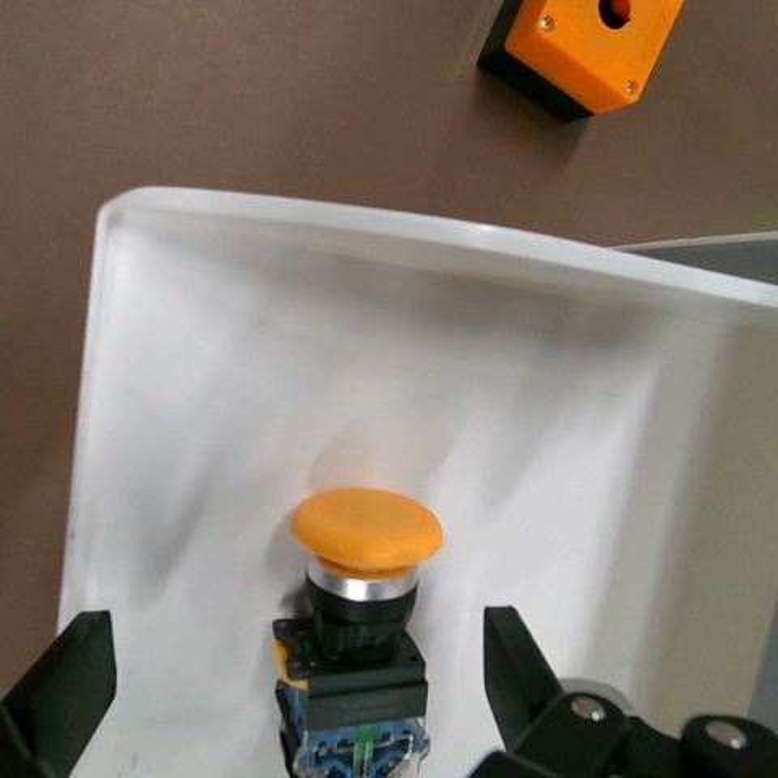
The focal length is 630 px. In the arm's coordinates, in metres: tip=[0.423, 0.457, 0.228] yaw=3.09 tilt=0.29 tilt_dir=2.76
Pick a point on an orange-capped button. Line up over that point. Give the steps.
Orange-capped button: at (365, 623)
Going straight down, the gripper lands at: (274, 557)
Error right in the image: about 0.023 m
Error up in the image: about -0.015 m
Image right, in the arm's axes = (cos(yaw), sin(yaw)) = (cos(3.09), sin(3.09)) = (-0.999, 0.052)
Image up, in the arm's axes = (-sin(yaw), cos(yaw)) = (-0.052, -0.999)
Move = error right * image right + error up * image up = 0.023 * (-0.999, 0.052) + (-0.015) * (-0.052, -0.999) = (-0.022, 0.016) m
New position = tip + move = (0.423, 0.457) + (-0.022, 0.016) = (0.401, 0.473) m
Length of the move = sqrt((-0.022)^2 + 0.016^2) = 0.027 m
Lined up before the move (within 0.02 m)? 0.027 >= 0.02, so no
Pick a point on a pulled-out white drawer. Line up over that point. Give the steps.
Pulled-out white drawer: at (192, 420)
Going straight down, the gripper lands at: (274, 557)
Error right in the image: about -0.023 m
Error up in the image: about 0.049 m
Image right, in the arm's axes = (cos(yaw), sin(yaw)) = (cos(3.09), sin(3.09)) = (-0.999, 0.052)
Image up, in the arm's axes = (-sin(yaw), cos(yaw)) = (-0.052, -0.999)
Move = error right * image right + error up * image up = -0.023 * (-0.999, 0.052) + 0.049 * (-0.052, -0.999) = (0.020, -0.050) m
New position = tip + move = (0.423, 0.457) + (0.020, -0.050) = (0.443, 0.407) m
Length of the move = sqrt(0.020^2 + (-0.050)^2) = 0.054 m
Lined up before the move (within 0.02 m)? 0.054 >= 0.02, so no
